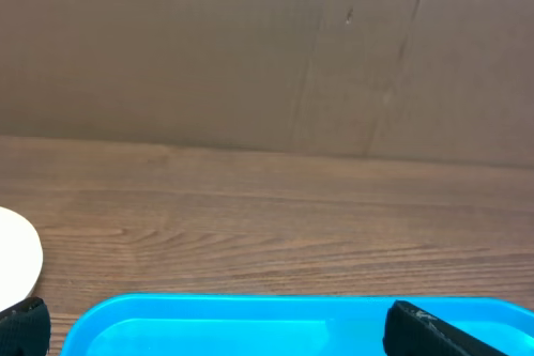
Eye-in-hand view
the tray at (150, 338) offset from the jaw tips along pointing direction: 0.13 metres
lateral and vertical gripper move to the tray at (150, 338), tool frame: 0.05 metres left, 0.16 metres down
